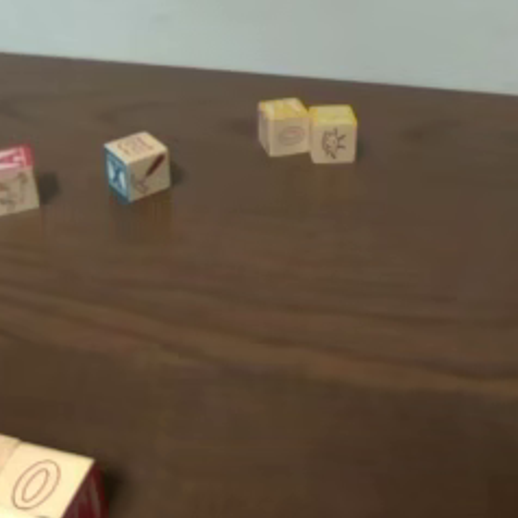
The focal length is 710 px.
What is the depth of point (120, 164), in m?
0.43
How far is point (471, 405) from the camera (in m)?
0.31
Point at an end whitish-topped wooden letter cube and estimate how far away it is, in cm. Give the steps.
Location: (5, 166)
Edge pixels: (3, 151), (13, 211)
Size in pixels = √((13 - 3)² + (211 - 151)²) = 61 px
Physical size ≈ 3.6 cm
Depth = focal length · physical size / size in pixels = 710 · 3.6 / 61 = 41.9 cm
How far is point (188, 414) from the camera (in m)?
0.30
